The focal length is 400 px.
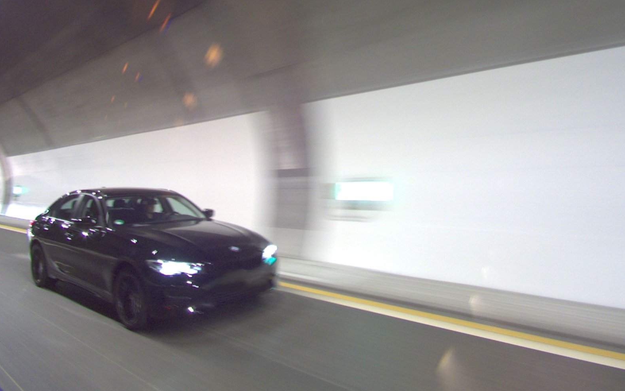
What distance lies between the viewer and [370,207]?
712 centimetres

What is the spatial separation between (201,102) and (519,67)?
22.1 feet

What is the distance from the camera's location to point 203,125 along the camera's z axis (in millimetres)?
9614

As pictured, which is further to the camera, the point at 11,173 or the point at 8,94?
the point at 11,173

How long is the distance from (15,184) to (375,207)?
20.7 metres

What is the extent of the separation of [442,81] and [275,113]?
3476mm

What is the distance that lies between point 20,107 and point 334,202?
1481cm

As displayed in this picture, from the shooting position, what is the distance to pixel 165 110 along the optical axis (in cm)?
1029

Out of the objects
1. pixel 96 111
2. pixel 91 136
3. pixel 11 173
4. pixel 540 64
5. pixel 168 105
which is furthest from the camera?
pixel 11 173

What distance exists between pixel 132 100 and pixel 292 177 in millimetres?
5845

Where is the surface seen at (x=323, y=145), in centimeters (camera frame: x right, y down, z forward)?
(22, -94, 761)

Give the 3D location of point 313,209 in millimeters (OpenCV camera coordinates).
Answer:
(11, 259, 7833)

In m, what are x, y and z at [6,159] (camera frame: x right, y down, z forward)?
(-15.85, -1.79, 19.67)

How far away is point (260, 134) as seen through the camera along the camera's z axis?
8579mm

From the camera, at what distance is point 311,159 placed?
7.87 meters

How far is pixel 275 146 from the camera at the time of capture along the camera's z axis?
836 centimetres

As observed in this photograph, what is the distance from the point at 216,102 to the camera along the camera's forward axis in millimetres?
9057

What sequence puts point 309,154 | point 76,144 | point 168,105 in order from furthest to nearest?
point 76,144 → point 168,105 → point 309,154

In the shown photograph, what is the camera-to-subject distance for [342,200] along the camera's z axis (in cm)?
744

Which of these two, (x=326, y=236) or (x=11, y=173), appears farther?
(x=11, y=173)

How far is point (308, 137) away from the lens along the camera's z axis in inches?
308

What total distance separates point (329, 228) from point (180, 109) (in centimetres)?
517

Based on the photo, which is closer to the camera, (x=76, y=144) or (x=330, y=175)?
(x=330, y=175)
